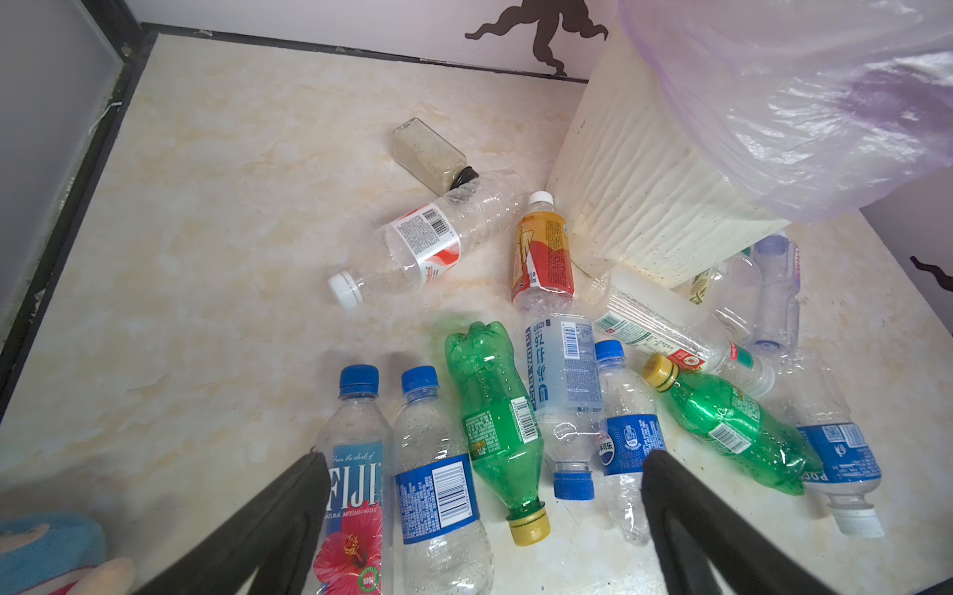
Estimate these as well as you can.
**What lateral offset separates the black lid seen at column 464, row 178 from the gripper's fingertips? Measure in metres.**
left 0.019 m

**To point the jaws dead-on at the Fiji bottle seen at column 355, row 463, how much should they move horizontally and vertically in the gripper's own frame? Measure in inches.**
left 3.4 in and down 4.6 in

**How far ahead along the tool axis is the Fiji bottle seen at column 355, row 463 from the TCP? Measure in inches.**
3.5 in

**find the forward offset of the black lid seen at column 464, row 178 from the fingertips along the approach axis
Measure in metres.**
0.331 m

